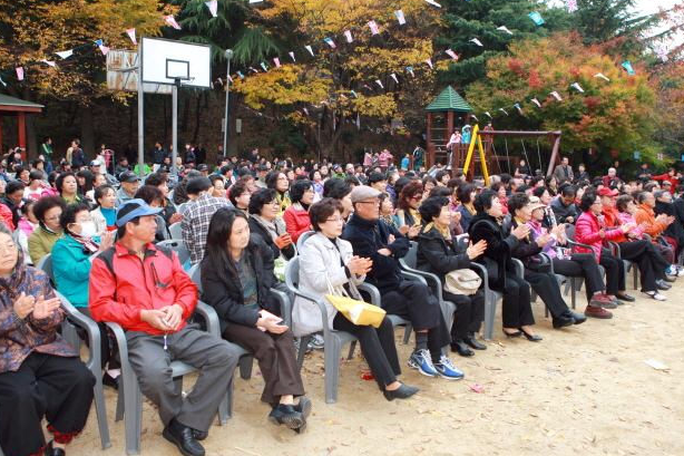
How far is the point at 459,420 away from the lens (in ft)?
11.4

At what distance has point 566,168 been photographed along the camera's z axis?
49.5ft

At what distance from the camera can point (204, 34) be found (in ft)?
70.4

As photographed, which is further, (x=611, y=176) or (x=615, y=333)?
(x=611, y=176)

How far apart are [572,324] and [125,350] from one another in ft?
13.8

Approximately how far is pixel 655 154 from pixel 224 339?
22.6 m

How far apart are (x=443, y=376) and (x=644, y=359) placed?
1826 millimetres

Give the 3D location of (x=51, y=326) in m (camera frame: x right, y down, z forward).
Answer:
(-1.46, 0.49, 2.85)

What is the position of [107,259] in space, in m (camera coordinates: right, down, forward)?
(-1.29, 0.17, 3.09)

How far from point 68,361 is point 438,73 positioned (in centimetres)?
2224

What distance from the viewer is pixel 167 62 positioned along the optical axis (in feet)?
36.0

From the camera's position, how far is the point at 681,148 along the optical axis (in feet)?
73.0

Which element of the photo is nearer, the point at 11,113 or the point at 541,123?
the point at 11,113

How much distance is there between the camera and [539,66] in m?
18.9

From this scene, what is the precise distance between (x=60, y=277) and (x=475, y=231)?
3.20m

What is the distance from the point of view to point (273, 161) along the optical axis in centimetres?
2543

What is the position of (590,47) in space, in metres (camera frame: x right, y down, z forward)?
(9.84, -7.13, 22.00)

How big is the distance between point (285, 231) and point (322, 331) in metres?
1.70

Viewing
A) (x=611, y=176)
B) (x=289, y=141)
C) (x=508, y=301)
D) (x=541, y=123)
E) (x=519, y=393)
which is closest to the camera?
(x=519, y=393)

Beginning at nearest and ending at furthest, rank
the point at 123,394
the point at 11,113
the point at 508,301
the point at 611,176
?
1. the point at 123,394
2. the point at 508,301
3. the point at 611,176
4. the point at 11,113

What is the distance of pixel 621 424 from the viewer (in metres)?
3.53

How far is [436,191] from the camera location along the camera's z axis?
20.2 ft

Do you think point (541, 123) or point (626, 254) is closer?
point (626, 254)
